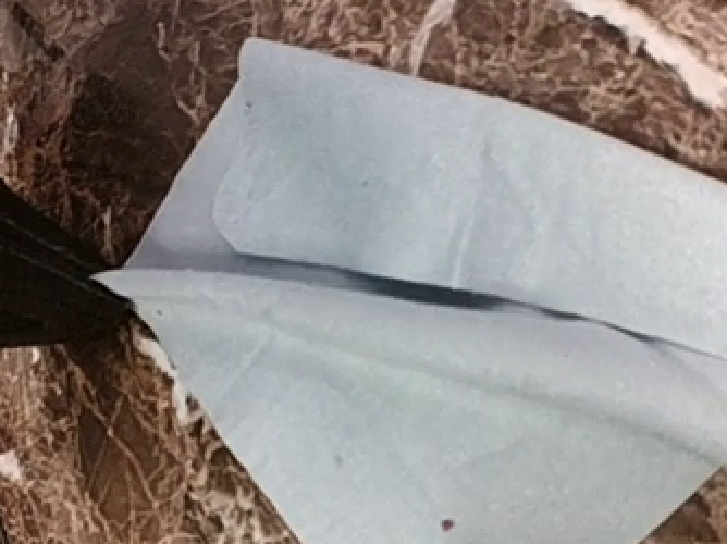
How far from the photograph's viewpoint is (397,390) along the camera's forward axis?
0.13 meters

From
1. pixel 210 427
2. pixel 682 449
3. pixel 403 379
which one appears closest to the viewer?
pixel 682 449

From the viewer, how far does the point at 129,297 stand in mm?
155

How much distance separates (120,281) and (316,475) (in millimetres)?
60

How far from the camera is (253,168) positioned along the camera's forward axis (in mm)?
150

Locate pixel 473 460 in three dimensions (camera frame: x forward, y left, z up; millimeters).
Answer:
(117, -17, -30)

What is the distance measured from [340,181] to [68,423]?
0.10m

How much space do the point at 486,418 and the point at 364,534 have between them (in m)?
0.03

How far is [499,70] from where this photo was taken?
12.8 cm

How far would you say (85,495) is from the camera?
0.551 ft

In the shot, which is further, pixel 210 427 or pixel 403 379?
pixel 210 427

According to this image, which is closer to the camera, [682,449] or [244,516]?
[682,449]

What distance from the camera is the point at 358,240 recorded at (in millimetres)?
134

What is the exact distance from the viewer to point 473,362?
11.5 centimetres

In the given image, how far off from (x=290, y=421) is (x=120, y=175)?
8.2cm

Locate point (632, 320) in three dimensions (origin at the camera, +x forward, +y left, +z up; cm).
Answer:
(10.6, -4.0, -0.7)

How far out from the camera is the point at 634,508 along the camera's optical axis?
4.00 inches

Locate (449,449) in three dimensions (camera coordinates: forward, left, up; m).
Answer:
(0.119, -0.014, -0.029)

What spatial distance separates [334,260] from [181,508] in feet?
0.21

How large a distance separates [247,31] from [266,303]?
68mm

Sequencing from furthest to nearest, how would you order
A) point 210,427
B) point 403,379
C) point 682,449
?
point 210,427 > point 403,379 > point 682,449

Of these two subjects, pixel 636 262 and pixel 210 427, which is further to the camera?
pixel 210 427

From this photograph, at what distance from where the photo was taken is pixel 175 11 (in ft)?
0.60
